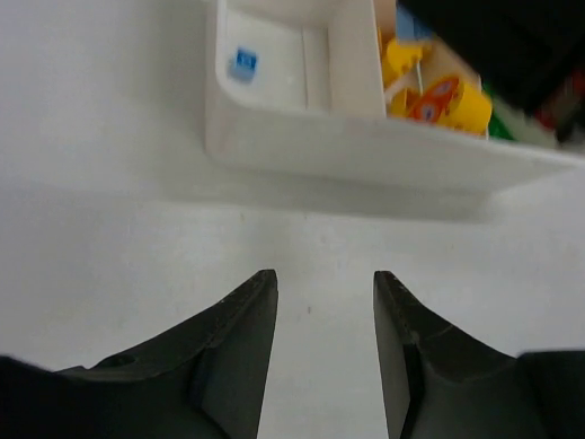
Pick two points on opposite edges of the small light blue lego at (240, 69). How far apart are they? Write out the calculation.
Real size ≈ 2.1 cm
Edges: (237, 80), (248, 51)
Size in the image = √((248 - 237)² + (80 - 51)²) = 31 px
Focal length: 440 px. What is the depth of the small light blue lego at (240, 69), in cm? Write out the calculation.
Depth = focal length × real size / size in the image = 440 × 2.1 / 31 = 29.8 cm
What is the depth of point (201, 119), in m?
0.283
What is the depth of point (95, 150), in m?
0.248
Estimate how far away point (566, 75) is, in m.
0.141
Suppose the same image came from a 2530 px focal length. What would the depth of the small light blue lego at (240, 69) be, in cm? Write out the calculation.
Depth = focal length × real size / size in the image = 2530 × 2.1 / 31 = 171.4 cm
